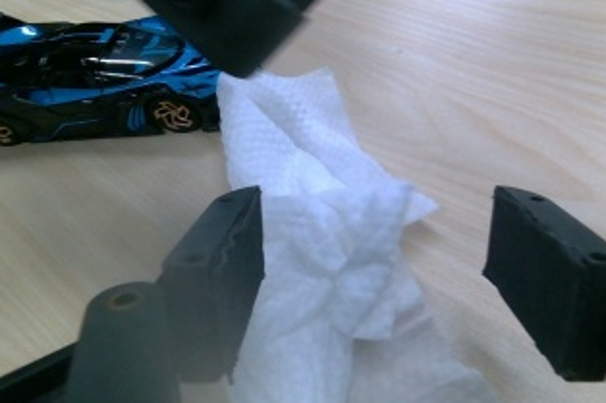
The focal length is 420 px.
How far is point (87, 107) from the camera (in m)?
0.184
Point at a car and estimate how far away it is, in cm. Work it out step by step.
Position in the image: (64, 80)
Opposite edges: (76, 24), (76, 137)
Size in the image = 137 - 24 = 113 px
Physical size ≈ 5.4 cm
Distance from the camera = focal length * physical size / size in the image = 420 * 5.4 / 113 = 20.1 cm
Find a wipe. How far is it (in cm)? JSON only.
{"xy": [346, 357], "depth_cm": 11.9}
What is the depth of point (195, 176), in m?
0.176
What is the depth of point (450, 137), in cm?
17.1
